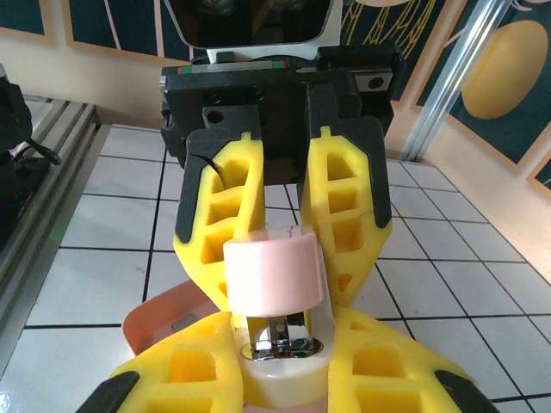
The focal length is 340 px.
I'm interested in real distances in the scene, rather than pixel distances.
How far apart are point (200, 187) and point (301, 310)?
6.0cm

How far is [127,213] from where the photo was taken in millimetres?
445

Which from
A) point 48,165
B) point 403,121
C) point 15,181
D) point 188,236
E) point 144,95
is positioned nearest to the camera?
point 188,236

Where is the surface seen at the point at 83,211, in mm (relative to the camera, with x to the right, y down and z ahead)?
(-243, 1, 429)

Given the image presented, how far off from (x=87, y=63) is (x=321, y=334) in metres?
0.698

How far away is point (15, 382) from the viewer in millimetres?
269

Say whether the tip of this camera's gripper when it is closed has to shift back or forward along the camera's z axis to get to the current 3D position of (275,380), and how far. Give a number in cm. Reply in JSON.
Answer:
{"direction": "back", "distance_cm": 2.5}

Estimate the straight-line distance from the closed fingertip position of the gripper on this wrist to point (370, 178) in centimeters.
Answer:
5.9

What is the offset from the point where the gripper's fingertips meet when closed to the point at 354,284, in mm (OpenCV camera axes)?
(24, -10, 19)

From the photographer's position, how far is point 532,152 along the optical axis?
580mm

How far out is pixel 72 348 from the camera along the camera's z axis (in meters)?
0.299

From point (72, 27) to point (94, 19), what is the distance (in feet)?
0.129

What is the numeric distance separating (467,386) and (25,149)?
0.578 meters

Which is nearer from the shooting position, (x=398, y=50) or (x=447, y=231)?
(x=398, y=50)

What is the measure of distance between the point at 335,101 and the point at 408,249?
1.488 ft

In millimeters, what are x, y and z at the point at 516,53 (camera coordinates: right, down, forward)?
(445, -288, 620)

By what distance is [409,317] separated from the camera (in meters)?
0.416

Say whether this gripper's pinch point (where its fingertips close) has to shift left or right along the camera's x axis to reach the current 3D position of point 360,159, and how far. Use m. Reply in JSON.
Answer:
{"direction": "right", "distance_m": 0.027}

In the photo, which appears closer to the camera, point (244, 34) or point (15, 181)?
point (244, 34)

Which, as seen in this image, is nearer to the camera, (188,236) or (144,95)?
(188,236)

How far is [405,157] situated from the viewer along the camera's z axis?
0.852 metres

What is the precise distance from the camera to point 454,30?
685mm

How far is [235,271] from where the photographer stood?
0.074 meters

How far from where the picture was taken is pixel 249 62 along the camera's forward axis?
128 mm

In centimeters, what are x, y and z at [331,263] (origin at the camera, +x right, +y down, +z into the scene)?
(1.9, 1.8, 11.2)

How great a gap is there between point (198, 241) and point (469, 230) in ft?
2.046

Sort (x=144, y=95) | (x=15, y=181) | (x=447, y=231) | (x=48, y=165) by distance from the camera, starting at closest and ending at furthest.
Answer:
1. (x=15, y=181)
2. (x=48, y=165)
3. (x=447, y=231)
4. (x=144, y=95)
